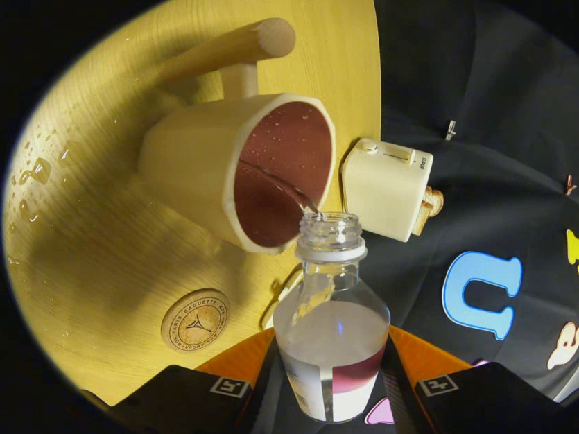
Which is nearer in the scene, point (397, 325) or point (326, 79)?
point (326, 79)

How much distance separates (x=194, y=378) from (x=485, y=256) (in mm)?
807

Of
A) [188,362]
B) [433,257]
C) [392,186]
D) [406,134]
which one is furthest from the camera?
[406,134]

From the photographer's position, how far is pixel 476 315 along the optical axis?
16.75 inches

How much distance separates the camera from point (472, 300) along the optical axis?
45.6 cm

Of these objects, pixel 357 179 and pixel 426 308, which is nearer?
pixel 357 179

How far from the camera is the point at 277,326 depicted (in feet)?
0.339

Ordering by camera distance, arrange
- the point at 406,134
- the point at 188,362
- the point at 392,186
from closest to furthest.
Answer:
the point at 188,362 < the point at 392,186 < the point at 406,134

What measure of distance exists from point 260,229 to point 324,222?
0.033m

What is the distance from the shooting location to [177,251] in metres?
0.170

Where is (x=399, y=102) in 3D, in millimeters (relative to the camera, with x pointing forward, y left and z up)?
(866, -487, 646)

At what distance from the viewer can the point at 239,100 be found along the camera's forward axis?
0.073m

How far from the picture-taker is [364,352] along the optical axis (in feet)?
0.273

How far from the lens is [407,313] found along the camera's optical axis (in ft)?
1.659

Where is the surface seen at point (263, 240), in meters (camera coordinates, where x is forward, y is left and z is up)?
(0.102, 0.012, -0.012)

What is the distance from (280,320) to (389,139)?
110.1 centimetres

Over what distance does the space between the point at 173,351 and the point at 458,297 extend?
2.265 feet

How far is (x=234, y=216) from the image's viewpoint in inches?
2.83

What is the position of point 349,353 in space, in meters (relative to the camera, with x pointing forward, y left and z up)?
(0.083, -0.024, -0.071)

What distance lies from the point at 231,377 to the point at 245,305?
7.53 inches

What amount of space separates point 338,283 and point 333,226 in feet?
0.101

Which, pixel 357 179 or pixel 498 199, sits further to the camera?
pixel 498 199

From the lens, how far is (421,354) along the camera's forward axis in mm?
78
